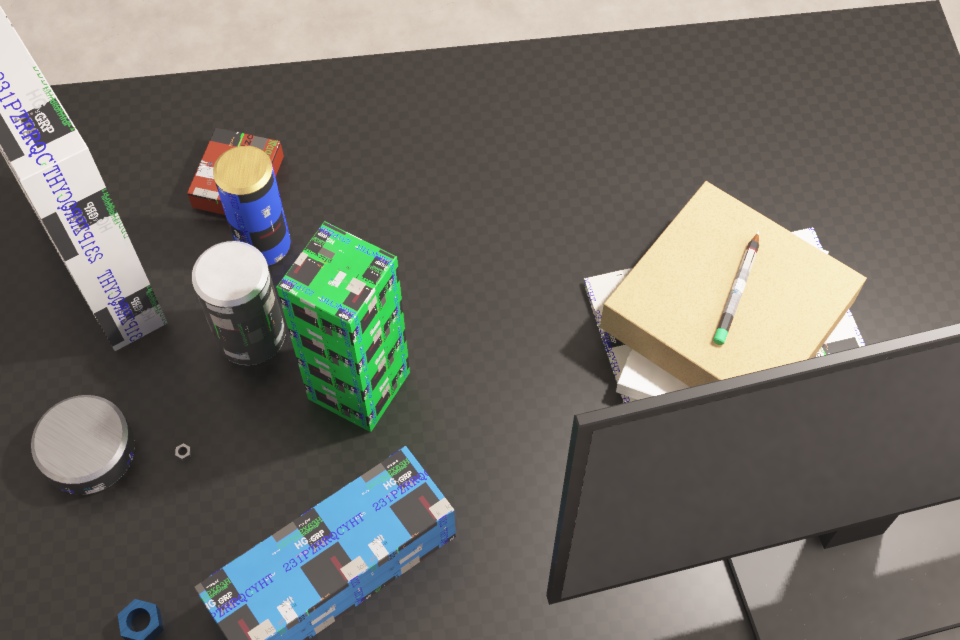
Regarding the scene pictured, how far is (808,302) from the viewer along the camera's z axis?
1157 millimetres

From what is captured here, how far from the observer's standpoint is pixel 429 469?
45.87 inches

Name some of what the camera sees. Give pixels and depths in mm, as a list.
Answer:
- box (71, 197): 1017 mm

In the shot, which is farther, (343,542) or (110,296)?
(110,296)

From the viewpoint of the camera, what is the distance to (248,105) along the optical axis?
1357mm

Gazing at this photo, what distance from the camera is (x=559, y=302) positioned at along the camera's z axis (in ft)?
4.087

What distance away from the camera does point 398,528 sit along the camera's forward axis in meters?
1.065

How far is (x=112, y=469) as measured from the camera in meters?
1.136

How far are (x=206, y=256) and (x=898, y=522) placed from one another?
0.647 metres

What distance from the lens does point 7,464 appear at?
116.8cm

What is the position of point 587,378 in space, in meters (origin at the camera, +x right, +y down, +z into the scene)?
(0.100, 0.055, 1.208)

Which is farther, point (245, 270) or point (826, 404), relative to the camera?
point (245, 270)

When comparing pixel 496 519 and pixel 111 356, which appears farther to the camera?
pixel 111 356

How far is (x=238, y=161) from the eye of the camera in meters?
1.161

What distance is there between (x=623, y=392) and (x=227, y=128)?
1.641 feet

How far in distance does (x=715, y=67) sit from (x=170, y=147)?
579 mm

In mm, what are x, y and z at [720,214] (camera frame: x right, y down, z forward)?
(223, -98, 1201)

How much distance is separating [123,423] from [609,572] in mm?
461
